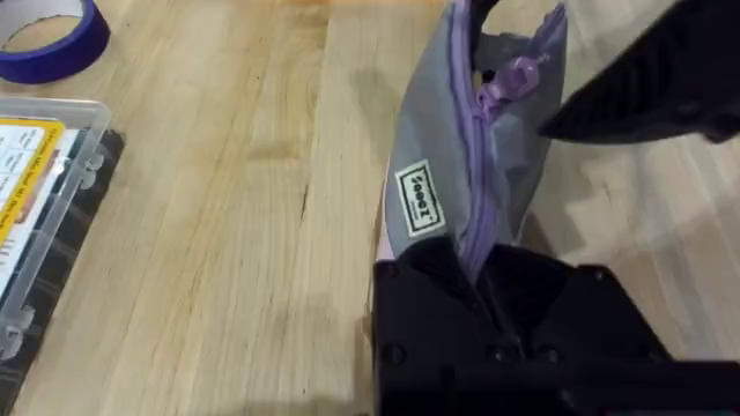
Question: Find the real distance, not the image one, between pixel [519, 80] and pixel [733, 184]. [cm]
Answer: 20.9 cm

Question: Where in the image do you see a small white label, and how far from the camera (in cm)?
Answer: [419, 198], 21.8 cm

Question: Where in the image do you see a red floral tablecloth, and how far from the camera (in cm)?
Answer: Not visible

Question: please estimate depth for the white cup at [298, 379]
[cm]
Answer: No white cup in view

